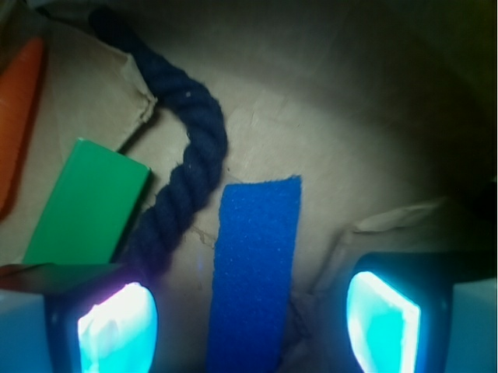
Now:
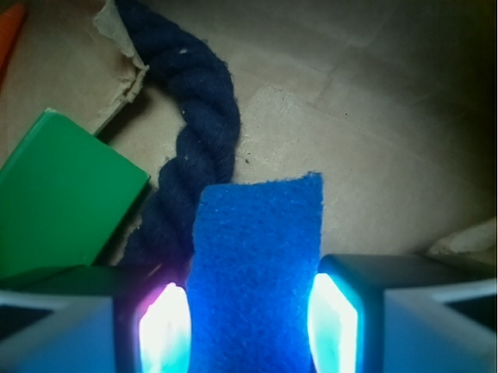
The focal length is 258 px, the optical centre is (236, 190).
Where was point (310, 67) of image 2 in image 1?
[273, 91]
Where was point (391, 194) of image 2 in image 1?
[327, 184]
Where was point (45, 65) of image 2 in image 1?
[83, 93]
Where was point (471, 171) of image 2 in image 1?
[395, 166]
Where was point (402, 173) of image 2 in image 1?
[337, 169]
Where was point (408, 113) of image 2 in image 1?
[346, 123]
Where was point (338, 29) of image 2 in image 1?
[293, 62]
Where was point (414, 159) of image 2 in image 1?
[347, 158]
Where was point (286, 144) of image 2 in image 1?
[253, 149]
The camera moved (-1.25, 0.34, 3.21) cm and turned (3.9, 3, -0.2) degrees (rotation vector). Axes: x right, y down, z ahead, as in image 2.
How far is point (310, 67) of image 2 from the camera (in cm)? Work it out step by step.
Match in image 1: (273, 91)
Lens distortion: small
With the camera's turn undone = (273, 91) rotated by (-3.9, -3, 0.2) degrees = (259, 111)
Disparity in x = 259 − 310 = -51 px
Pixels from centre = 259 − 236 = 23 px
Depth = (focal length × move right − pixels from centre × move ahead) / disparity = (258 × (-1.25) − 23 × 3.21) / (-51) = (-322.5 − 73.83) / (-51) = -396.33 / (-51) = 7.8 cm
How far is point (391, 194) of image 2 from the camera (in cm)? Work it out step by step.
Match in image 1: (327, 184)
Lens distortion: small
With the camera's turn undone = (327, 184) rotated by (-3.9, -3, 0.2) degrees = (312, 202)
Disparity in x = 312 − 391 = -79 px
Pixels from centre = 312 − 236 = 76 px
Depth = (focal length × move right − pixels from centre × move ahead) / disparity = (258 × (-1.25) − 76 × 3.21) / (-79) = (-322.5 − 243.96) / (-79) = -566.46 / (-79) = 7.2 cm
